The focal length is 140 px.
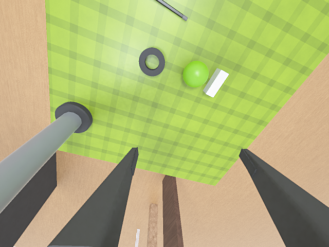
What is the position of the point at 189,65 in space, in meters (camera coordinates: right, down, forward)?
(0.053, -0.121, 0.292)

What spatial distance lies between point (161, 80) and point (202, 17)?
0.500 ft

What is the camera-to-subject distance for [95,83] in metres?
0.343

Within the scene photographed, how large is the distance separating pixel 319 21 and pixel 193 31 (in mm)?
266

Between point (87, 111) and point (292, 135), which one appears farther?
point (292, 135)

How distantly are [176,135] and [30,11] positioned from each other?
4.630 ft

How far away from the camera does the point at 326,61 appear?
120.8cm

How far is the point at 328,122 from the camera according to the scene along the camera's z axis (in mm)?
1527

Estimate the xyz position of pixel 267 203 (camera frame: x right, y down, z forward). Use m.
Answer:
(0.066, 0.051, 0.088)

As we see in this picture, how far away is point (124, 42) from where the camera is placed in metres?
0.301

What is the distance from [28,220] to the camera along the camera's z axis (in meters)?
1.481

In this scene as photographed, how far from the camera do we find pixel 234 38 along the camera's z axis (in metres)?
0.303

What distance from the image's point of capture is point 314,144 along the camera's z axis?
168.9 centimetres

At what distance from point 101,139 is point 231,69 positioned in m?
0.415

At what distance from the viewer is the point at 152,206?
2179 millimetres

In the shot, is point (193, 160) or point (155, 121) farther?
point (193, 160)

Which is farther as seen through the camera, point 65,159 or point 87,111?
point 65,159
